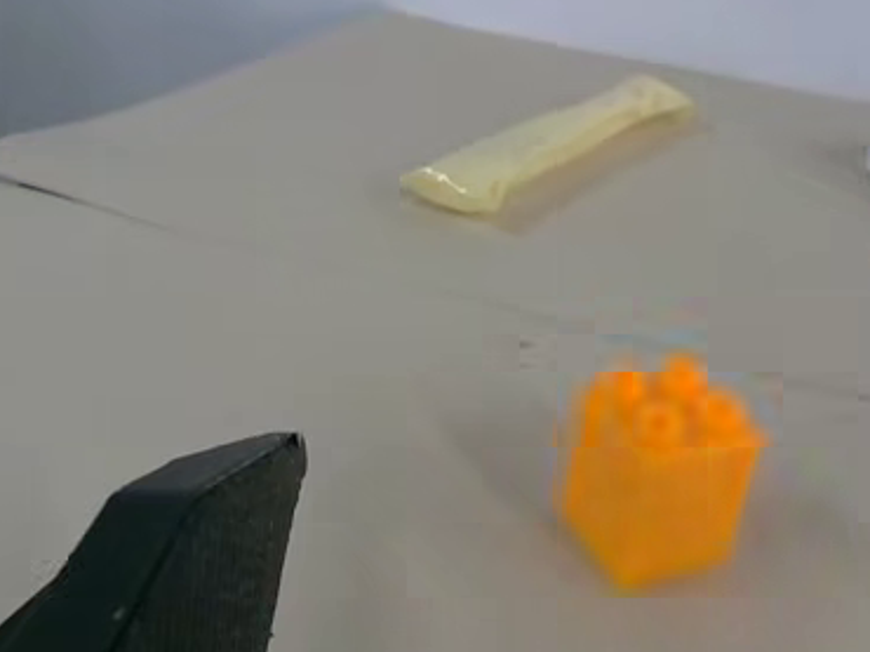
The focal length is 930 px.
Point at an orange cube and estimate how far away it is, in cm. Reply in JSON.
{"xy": [654, 490], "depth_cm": 20.0}
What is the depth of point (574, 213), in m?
0.401
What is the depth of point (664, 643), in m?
0.201
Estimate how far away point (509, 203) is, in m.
0.403
